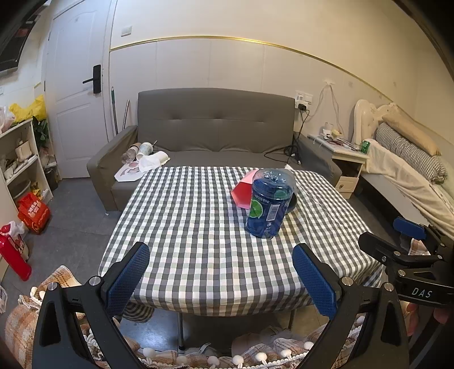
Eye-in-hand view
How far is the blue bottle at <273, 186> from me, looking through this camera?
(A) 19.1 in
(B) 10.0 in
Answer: B
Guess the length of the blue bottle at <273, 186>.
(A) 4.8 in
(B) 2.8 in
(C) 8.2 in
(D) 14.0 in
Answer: A
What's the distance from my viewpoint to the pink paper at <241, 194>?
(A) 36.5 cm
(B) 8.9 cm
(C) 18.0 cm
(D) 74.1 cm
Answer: A
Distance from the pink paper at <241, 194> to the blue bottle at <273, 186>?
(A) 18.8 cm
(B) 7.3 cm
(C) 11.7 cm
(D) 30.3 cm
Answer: C
